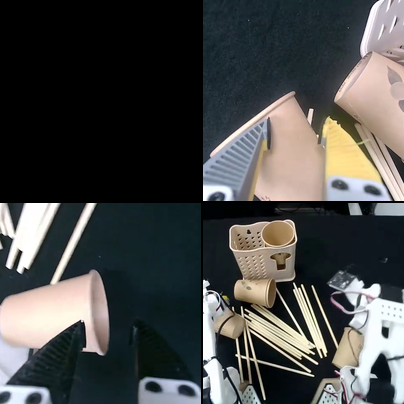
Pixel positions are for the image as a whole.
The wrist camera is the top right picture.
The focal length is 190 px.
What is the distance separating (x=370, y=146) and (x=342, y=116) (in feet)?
0.127

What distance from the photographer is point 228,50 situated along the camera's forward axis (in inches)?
6.76

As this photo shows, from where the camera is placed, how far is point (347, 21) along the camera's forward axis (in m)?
0.190

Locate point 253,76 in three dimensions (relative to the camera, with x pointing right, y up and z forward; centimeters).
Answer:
(-4.7, 2.3, 17.7)

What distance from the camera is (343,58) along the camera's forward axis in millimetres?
193

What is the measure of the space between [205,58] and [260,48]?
5.1cm

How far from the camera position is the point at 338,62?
0.192 meters

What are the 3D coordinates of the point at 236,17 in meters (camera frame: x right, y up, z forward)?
(-0.062, 0.077, 0.173)

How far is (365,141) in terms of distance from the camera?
0.194m

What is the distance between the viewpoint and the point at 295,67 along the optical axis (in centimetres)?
18.4

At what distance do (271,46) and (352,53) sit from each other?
8.0cm

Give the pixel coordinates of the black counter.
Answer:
(220, 50)

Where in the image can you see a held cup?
[290, 155]

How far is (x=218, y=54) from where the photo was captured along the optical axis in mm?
170

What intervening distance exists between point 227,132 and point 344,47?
140 millimetres

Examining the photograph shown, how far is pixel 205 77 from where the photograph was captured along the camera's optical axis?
169mm
